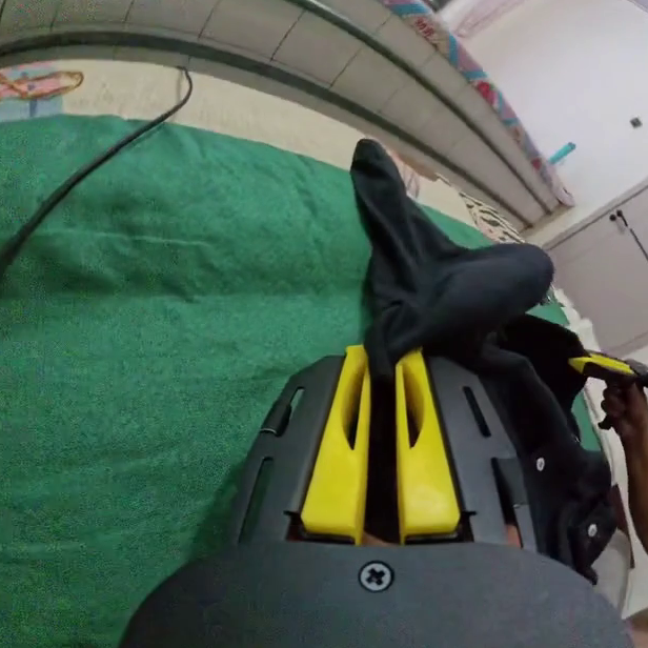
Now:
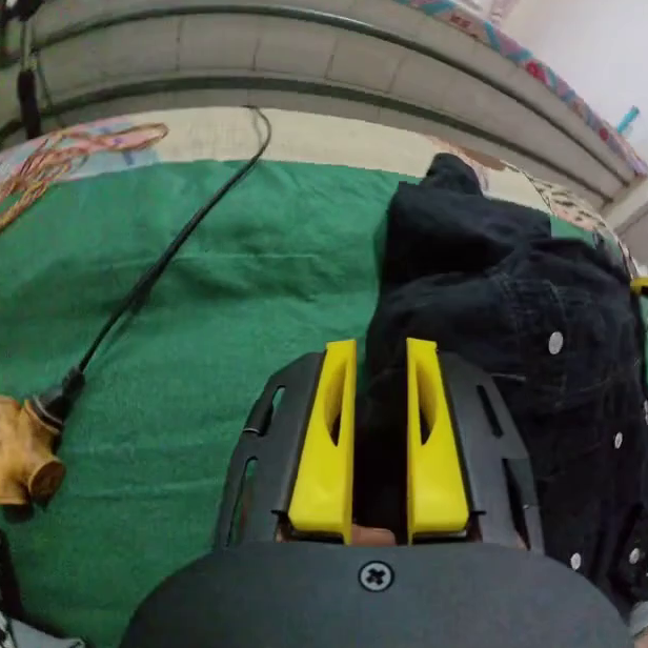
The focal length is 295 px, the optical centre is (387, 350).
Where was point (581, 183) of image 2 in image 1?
[504, 206]
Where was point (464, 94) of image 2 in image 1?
[408, 100]
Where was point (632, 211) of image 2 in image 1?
[551, 237]
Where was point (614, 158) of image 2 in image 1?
[542, 187]
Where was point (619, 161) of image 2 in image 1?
[545, 190]
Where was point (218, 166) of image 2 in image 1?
[119, 124]
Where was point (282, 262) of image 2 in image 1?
[162, 248]
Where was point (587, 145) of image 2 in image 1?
[518, 171]
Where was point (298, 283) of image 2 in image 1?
[179, 277]
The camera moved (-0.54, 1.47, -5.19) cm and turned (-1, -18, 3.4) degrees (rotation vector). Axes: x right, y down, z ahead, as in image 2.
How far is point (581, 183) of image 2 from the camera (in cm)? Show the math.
Match in image 1: (504, 206)
Lens distortion: too large to triangulate
Depth ≈ 152.0 cm
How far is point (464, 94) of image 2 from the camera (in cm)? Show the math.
Match in image 1: (408, 100)
Lens distortion: too large to triangulate
Depth ≈ 81.6 cm
